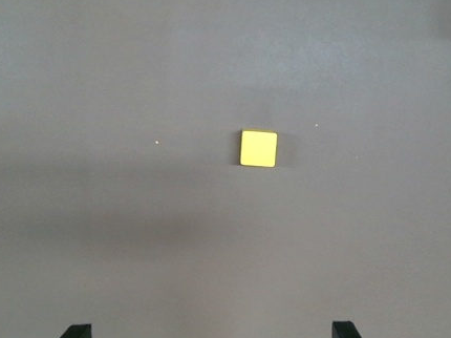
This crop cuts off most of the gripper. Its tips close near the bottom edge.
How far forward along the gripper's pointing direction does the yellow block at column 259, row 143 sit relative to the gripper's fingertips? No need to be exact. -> 17in
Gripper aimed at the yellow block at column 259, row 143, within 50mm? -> No
